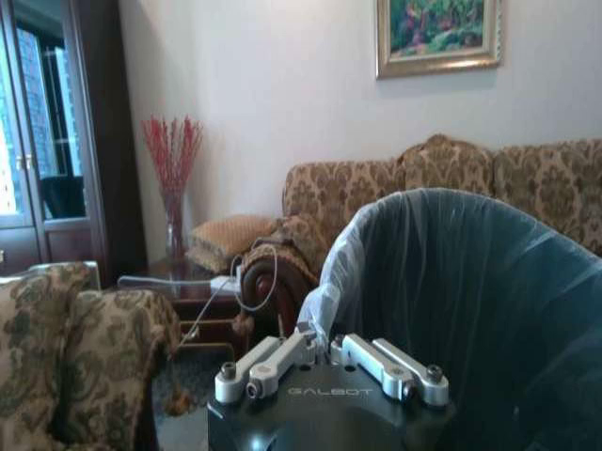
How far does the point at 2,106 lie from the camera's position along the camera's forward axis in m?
1.947

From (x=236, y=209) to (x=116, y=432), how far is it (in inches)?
61.56

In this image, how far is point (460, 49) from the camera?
203.8cm

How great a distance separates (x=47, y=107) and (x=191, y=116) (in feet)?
2.855

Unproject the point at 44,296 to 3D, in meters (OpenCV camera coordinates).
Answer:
(-0.721, 0.143, 0.842)

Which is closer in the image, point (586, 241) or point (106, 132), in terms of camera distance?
point (586, 241)

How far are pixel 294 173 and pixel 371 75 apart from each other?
2.511ft

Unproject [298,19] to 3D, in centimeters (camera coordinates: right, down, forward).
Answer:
(-4.2, -109.0, 211.8)

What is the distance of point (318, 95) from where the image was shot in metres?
2.157

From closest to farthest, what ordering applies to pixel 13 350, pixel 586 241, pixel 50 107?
pixel 13 350 < pixel 586 241 < pixel 50 107

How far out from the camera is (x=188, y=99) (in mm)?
2245

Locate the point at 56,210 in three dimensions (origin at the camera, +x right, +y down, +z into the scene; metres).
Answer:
(-1.653, -0.086, 2.025)

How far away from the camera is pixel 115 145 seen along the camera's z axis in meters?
2.090

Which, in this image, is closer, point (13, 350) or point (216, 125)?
point (13, 350)

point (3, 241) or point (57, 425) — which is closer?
point (57, 425)

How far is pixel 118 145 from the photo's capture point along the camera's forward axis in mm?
2133

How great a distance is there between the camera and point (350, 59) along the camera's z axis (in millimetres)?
2114

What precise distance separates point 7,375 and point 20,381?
1.11 inches

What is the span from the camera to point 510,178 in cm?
180.3

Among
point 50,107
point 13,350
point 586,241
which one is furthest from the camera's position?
point 50,107

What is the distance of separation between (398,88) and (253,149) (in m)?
1.070

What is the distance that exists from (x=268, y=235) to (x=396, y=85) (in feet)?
3.866

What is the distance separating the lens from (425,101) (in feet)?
6.879
